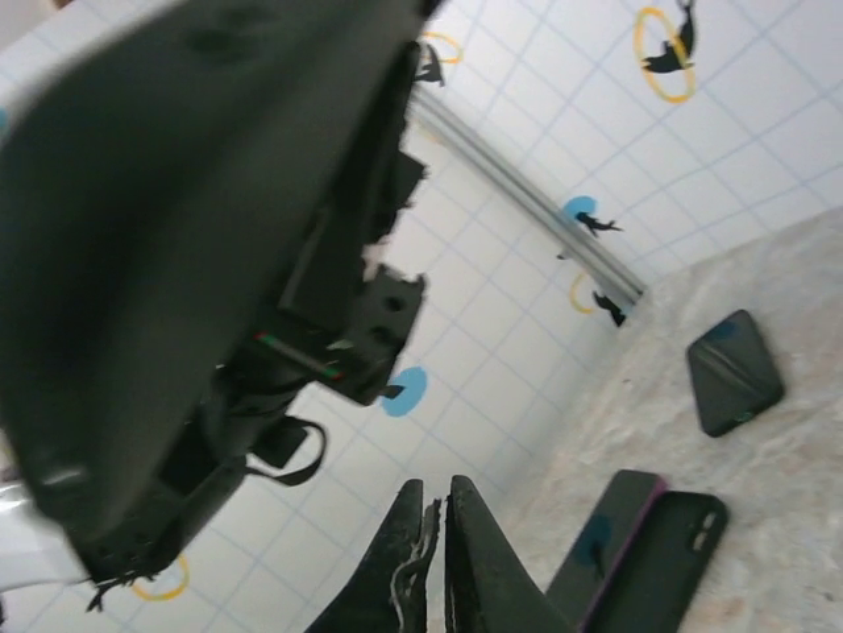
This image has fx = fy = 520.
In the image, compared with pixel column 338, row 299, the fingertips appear lower.
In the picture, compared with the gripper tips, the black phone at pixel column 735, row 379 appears higher.
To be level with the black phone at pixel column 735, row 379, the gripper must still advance 31.4 cm.
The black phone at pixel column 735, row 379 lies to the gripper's right.
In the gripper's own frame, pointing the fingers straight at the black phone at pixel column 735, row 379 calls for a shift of 26.6 cm to the right and 17.3 cm down.
